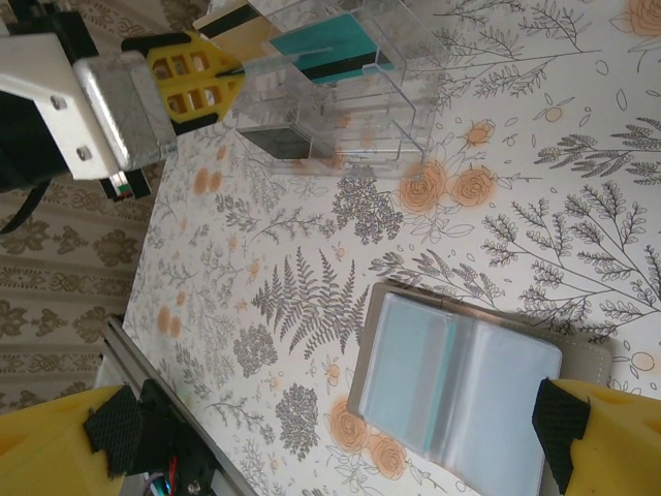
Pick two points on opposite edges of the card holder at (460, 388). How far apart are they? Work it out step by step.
Physical span ≈ 9.9 cm
Opposite edges: (435, 462), (478, 314)
Span in the image = sqrt((478 - 435)^2 + (462 - 314)^2) = 154 px
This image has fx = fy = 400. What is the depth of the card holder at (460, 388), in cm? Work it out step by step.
Distance from the camera = focal length * physical span / span in the image = 400 * 9.9 / 154 = 25.7 cm
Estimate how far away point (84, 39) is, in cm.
14.4
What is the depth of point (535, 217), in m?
0.245
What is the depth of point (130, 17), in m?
0.639
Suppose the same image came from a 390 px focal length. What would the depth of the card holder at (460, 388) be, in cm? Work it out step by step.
Distance from the camera = focal length * physical span / span in the image = 390 * 9.9 / 154 = 25.1 cm
